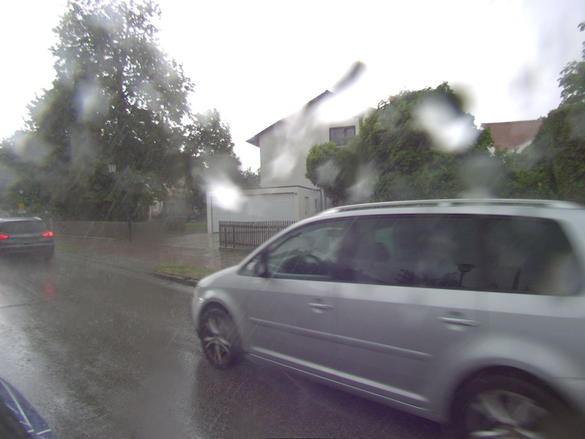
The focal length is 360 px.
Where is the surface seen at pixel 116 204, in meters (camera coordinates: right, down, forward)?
(-12.05, -0.99, 25.48)

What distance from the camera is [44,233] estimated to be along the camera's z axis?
12814mm

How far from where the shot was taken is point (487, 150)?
9.12 m

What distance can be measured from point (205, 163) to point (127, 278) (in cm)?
1978

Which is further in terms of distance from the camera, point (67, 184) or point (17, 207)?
point (17, 207)

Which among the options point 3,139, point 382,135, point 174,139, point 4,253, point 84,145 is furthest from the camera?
point 3,139

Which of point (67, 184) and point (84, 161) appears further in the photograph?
point (67, 184)

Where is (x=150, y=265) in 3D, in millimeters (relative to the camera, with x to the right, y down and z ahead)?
(-4387, 1393, 11455)

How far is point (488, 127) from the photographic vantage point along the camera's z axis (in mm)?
9328

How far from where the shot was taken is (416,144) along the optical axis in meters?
8.91

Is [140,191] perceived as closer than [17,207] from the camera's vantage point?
Yes

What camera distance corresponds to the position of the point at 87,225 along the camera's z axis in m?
25.3

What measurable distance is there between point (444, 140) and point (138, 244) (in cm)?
1637

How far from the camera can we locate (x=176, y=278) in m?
9.11

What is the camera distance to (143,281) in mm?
9157

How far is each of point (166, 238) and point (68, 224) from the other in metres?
11.7

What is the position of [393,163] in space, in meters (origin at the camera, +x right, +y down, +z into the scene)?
(2.60, -1.39, 9.28)

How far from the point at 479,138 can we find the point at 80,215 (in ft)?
91.0

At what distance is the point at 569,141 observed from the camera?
6.68 metres

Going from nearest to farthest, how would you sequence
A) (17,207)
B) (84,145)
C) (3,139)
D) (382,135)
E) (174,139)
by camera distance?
(382,135) < (84,145) < (174,139) < (17,207) < (3,139)

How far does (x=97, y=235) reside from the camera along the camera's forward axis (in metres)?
24.0

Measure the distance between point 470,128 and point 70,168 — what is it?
23601 mm

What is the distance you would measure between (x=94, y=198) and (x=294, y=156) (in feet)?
45.3
